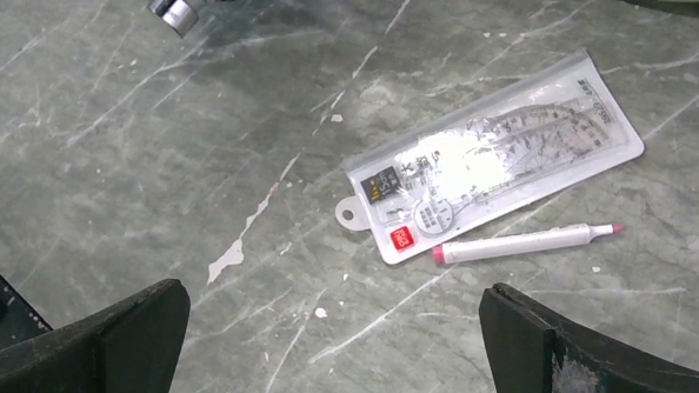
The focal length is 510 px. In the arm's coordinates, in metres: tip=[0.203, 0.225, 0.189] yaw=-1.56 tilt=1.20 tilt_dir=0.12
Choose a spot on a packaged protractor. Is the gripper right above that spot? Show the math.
Packaged protractor: pixel (543, 133)
Spot straight below the gripper: (421, 348)
Gap right in the image: about 0.083 m
Gap up in the image: about 0.133 m
Image right, in the arm's axes = (cos(yaw), sin(yaw)) = (cos(-1.56), sin(-1.56)) = (0.011, -1.000)
Image up, in the arm's axes = (-sin(yaw), cos(yaw)) = (1.000, 0.011)
Move = gap right * image right + gap up * image up = 0.083 * (0.011, -1.000) + 0.133 * (1.000, 0.011) = (0.134, -0.082) m
Target = tip + move = (0.203, 0.225) + (0.134, -0.082) = (0.337, 0.143) m
Length of the move = sqrt(0.134^2 + (-0.082)^2) = 0.157 m
Lined up (within 0.02 m)? 0.157 >= 0.02, so no
